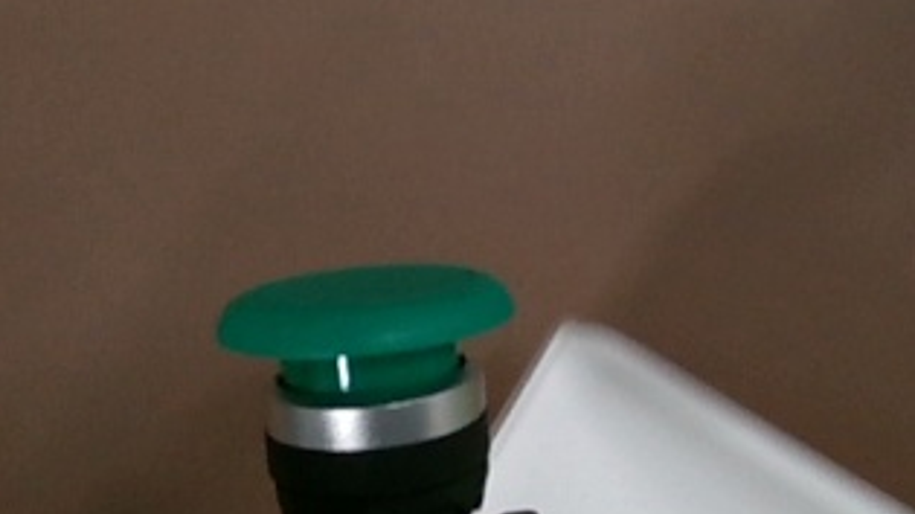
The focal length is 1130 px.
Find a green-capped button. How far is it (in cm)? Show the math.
Position in the image: (355, 338)
Edges: (231, 348), (503, 323)
Size in pixels = sqrt((503 - 231)^2 + (348 - 323)^2) = 273 px
Physical size ≈ 3.4 cm
Distance = focal length * physical size / size in pixels = 1130 * 3.4 / 273 = 14.1 cm
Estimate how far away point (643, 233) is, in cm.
36.1
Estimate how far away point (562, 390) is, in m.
0.29
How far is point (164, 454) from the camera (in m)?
0.36
